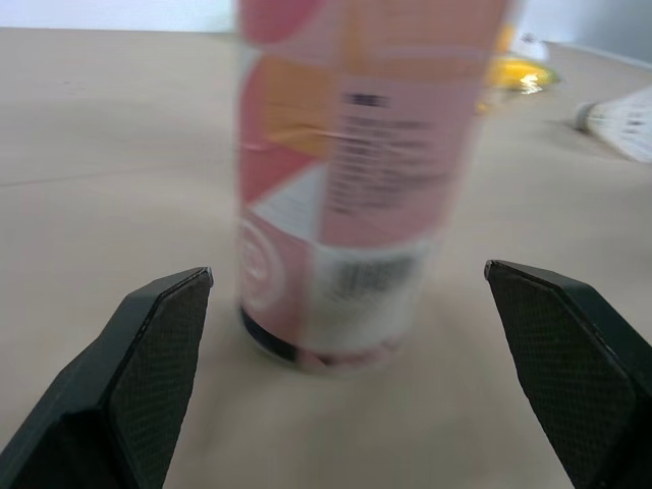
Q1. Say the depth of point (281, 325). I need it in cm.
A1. Point (281, 325) lies at roughly 12.1 cm from the camera.

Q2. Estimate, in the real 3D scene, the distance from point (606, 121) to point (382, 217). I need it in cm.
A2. A string stretched from point (606, 121) to point (382, 217) would measure 35.7 cm.

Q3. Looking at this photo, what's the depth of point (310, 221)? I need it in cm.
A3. The distance from the camera to point (310, 221) is 10.0 cm.

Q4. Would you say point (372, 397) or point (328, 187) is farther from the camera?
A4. Comparing how far point (372, 397) and point (328, 187) are from the camera, the farther is point (372, 397).

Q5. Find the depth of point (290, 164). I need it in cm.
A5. The range from the camera to point (290, 164) is 9.4 cm.

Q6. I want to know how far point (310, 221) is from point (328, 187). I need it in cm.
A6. As the crow flies, point (310, 221) to point (328, 187) is 1.1 cm.

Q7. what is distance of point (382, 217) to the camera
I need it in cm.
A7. From where the picture was taken, point (382, 217) is about 9.8 cm away.

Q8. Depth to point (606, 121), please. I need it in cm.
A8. Point (606, 121) is at a depth of 34.9 cm.

